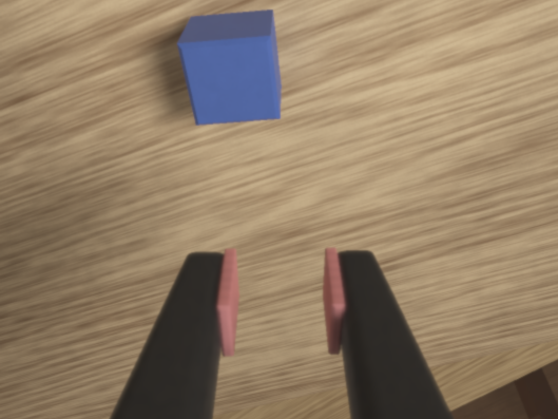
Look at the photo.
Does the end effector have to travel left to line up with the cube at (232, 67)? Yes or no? yes
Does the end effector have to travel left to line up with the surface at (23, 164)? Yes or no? yes
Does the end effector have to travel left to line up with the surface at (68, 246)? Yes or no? yes
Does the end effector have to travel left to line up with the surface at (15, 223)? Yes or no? yes
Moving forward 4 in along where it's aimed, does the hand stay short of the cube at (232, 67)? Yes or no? no
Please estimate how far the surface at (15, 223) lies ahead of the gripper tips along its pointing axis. Around 112 mm forward.
